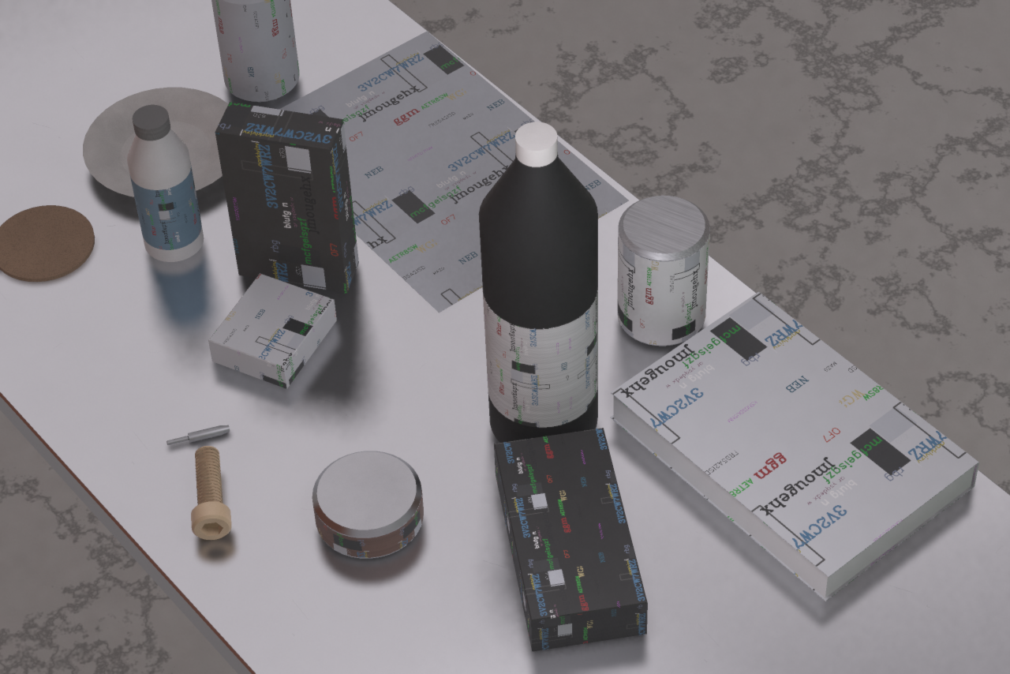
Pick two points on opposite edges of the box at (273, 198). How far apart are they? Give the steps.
True span ≈ 10.4 cm
Edge pixels: (228, 204), (350, 190)
Apparent span = √((350 - 228)² + (204 - 190)²) = 123 px
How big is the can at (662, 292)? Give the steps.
True span ≈ 12.5 cm
Edge pixels: (662, 345), (664, 196)
Apparent span = √((664 - 662)² + (345 - 196)²) = 149 px
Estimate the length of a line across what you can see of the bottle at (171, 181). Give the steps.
True span ≈ 5.1 cm
Edge pixels: (132, 189), (193, 177)
Apparent span = √((193 - 132)² + (189 - 177)²) = 62 px
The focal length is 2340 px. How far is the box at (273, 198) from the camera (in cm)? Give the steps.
Depth = focal length × true span / apparent span = 2340 × 10.4 / 123 = 197.9 cm
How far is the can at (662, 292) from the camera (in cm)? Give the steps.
Depth = focal length × true span / apparent span = 2340 × 12.5 / 149 = 196.3 cm
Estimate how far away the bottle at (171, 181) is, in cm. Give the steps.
Depth = focal length × true span / apparent span = 2340 × 5.1 / 62 = 192.5 cm
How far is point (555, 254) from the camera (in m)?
1.696
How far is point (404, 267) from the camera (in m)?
2.014
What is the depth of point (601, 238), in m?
2.031
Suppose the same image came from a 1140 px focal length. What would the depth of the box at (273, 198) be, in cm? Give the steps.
Depth = focal length × true span / apparent span = 1140 × 10.4 / 123 = 96.4 cm
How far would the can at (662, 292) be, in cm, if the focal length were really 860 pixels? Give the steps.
Depth = focal length × true span / apparent span = 860 × 12.5 / 149 = 72.1 cm
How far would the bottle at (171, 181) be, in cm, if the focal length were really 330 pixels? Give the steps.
Depth = focal length × true span / apparent span = 330 × 5.1 / 62 = 27.1 cm
